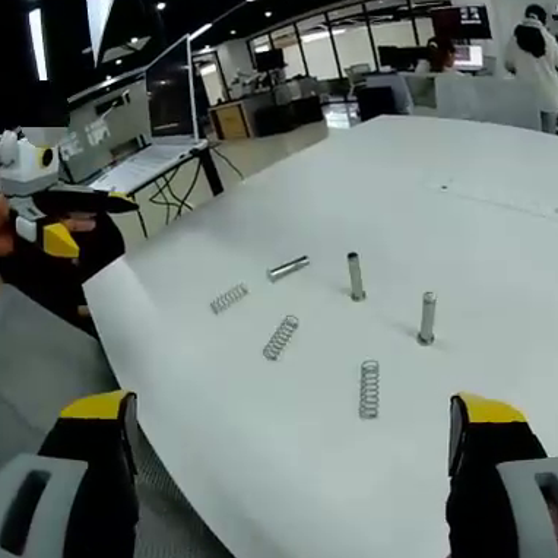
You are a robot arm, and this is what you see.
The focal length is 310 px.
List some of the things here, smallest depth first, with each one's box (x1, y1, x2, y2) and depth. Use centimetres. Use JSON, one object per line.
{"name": "metal spring", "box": [359, 359, 380, 419], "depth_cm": 26.6}
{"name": "metal cylindrical pin", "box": [418, 292, 437, 345], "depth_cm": 26.7}
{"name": "metal cylindrical pin", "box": [348, 253, 367, 301], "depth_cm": 33.6}
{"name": "metal spring", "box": [263, 316, 299, 361], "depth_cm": 33.7}
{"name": "metal spring", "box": [210, 283, 248, 314], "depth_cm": 40.8}
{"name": "metal cylindrical pin", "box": [267, 256, 310, 282], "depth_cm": 41.6}
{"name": "black monitor", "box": [145, 37, 197, 137], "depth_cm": 58.6}
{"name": "white chair", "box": [435, 73, 540, 131], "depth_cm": 89.7}
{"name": "black monitor", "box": [378, 45, 429, 72], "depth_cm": 418.9}
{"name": "black monitor", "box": [256, 50, 285, 72], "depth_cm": 430.9}
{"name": "white chair", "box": [345, 63, 371, 96], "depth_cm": 479.1}

